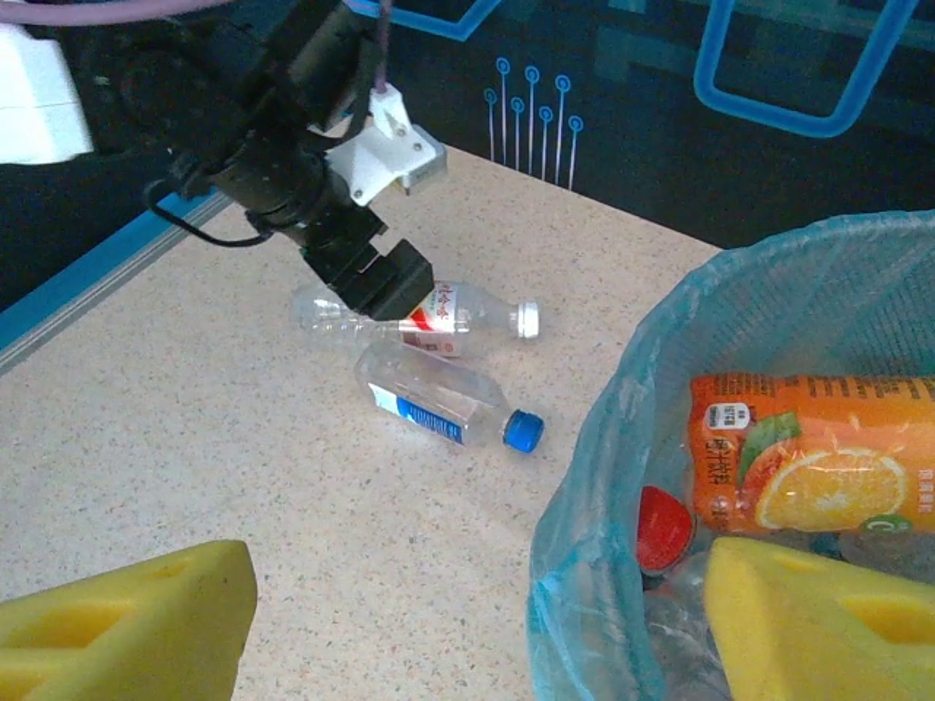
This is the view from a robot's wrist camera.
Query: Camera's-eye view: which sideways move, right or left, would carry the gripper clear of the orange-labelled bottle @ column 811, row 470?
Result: left
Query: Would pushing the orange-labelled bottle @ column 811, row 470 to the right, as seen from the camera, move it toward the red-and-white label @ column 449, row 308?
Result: no
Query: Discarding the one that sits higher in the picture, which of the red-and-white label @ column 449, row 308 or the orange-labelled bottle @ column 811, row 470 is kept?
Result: the orange-labelled bottle
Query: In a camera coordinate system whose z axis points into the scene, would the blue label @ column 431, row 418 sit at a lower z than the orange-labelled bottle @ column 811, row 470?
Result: no
